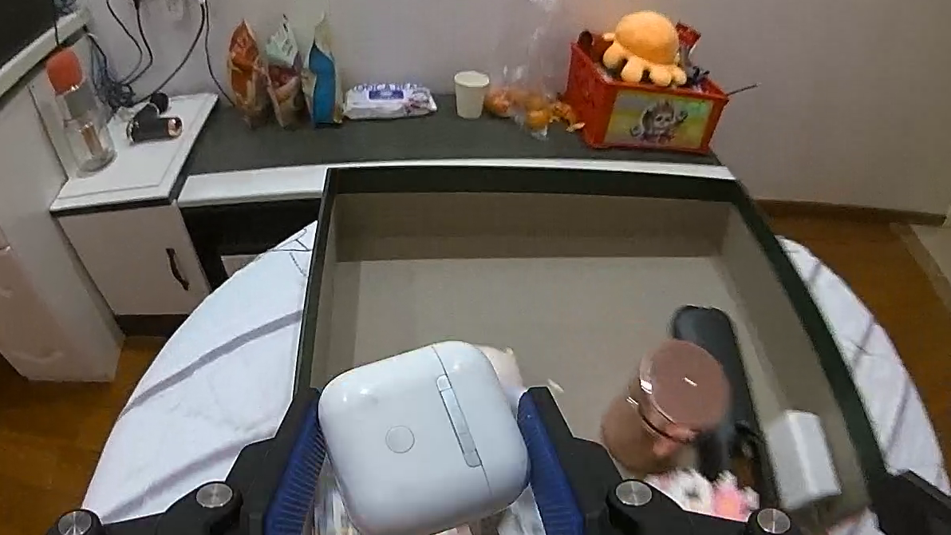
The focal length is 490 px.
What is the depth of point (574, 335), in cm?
25.5
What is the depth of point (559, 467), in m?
0.082
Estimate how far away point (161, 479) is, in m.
0.194
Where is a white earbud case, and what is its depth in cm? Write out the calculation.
Position in the image: (423, 439)
Edges: (334, 470), (516, 413)
Apparent span = sqrt((516 - 334)**2 + (470 - 413)**2) = 191 px
Real span ~ 4.1 cm
Depth = focal length * real span / apparent span = 490 * 4.1 / 191 = 10.5 cm
